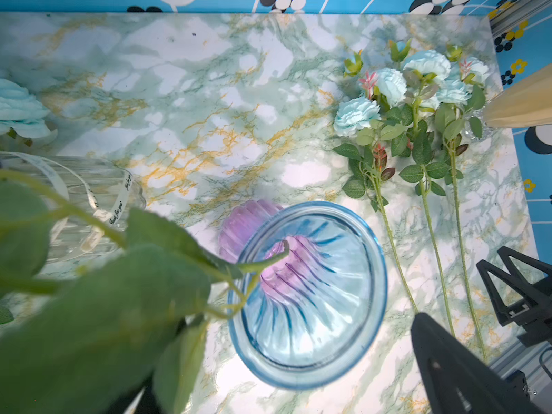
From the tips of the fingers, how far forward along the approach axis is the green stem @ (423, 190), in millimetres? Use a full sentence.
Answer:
Only counting the approach direction, the green stem @ (423, 190) is forward of the fingertip plane by 321 millimetres.
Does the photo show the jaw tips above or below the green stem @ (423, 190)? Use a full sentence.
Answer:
In the photo, the jaw tips are below the green stem @ (423, 190).
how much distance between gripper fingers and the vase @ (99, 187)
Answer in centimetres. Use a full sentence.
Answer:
The distance separating the vase @ (99, 187) from the fingertips is 19.9 centimetres.
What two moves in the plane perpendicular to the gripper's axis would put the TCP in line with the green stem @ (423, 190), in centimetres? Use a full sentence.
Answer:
The sideways and vertical offset from the gripper's axis to the green stem @ (423, 190) is 23.5 centimetres to the right and 9.9 centimetres down.
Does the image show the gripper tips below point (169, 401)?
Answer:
No.
